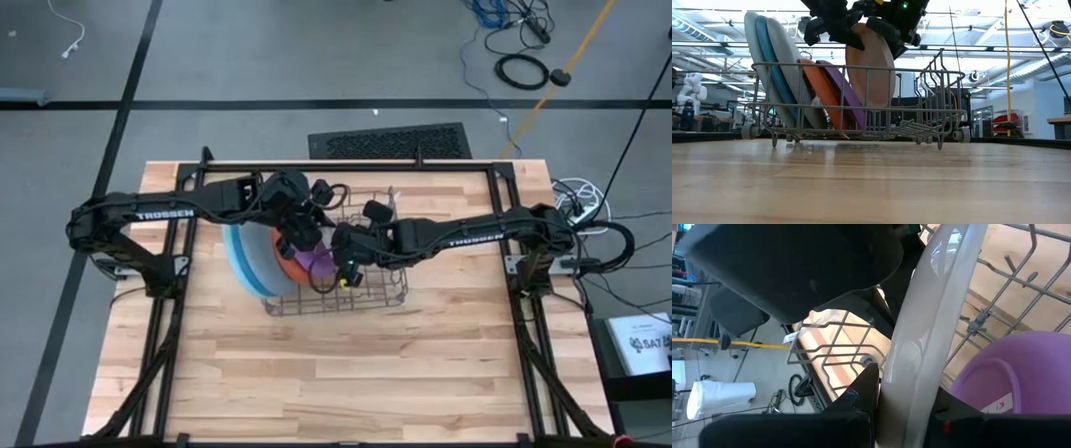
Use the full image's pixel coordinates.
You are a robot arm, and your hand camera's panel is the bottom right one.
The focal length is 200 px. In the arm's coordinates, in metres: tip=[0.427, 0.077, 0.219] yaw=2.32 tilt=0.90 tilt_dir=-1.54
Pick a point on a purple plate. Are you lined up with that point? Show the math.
Purple plate: pixel (1009, 373)
Where the gripper would land, going straight down: (968, 374)
Error right in the image ≈ 0.038 m
Error up in the image ≈ 0.000 m
Image right, in the arm's axes = (cos(yaw), sin(yaw)) = (cos(2.32), sin(2.32)) = (-0.681, 0.732)
Image up, in the arm's axes = (-sin(yaw), cos(yaw)) = (-0.732, -0.681)
Move = error right × image right + error up × image up = 0.038 × (-0.681, 0.732) + 0.000 × (-0.732, -0.681) = (-0.026, 0.028) m
Goal = tip + move = (0.427, 0.077) + (-0.026, 0.028) = (0.401, 0.105) m
Length of the move = √((-0.026)² + 0.028²) = 0.038 m
Lined up (within 0.02 m)? 0.038 ≥ 0.02, so no
